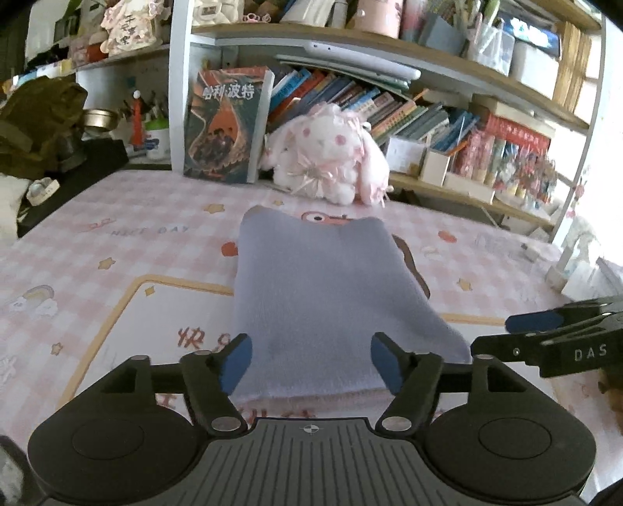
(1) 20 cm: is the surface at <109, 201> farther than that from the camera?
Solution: Yes.
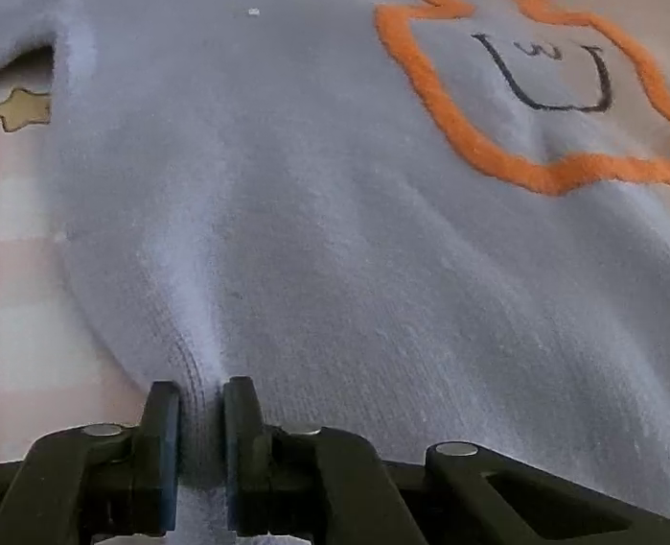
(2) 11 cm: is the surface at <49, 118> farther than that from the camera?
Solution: Yes.
